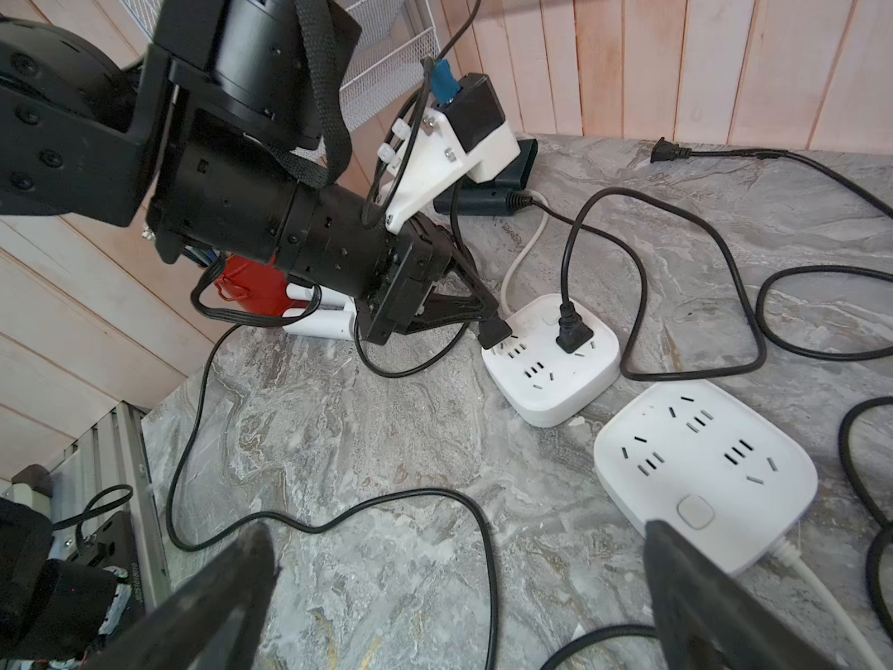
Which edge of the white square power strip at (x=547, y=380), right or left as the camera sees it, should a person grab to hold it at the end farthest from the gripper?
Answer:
right
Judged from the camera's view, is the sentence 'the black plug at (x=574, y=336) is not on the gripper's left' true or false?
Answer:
true
